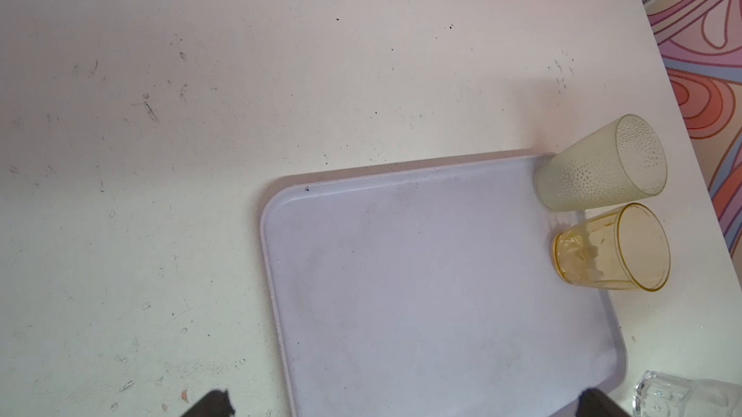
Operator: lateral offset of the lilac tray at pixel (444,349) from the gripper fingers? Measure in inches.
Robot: 1.7 in to the right, approximately.
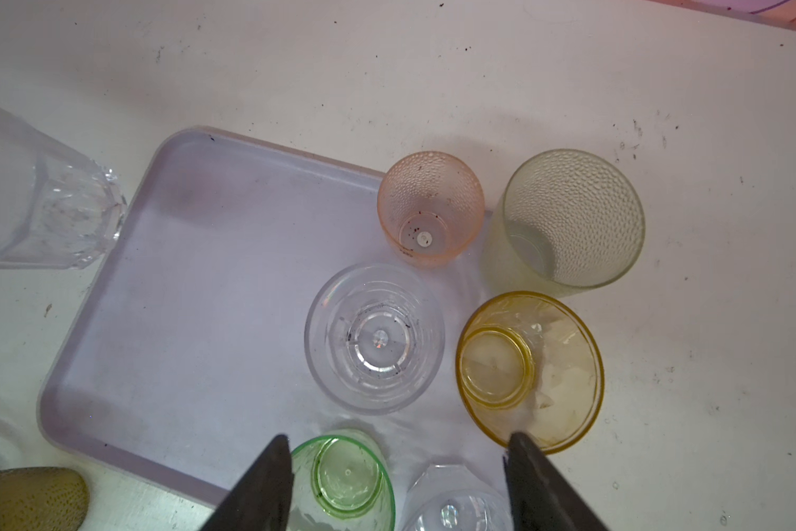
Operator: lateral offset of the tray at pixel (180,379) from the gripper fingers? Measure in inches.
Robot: 6.8 in to the left, approximately.
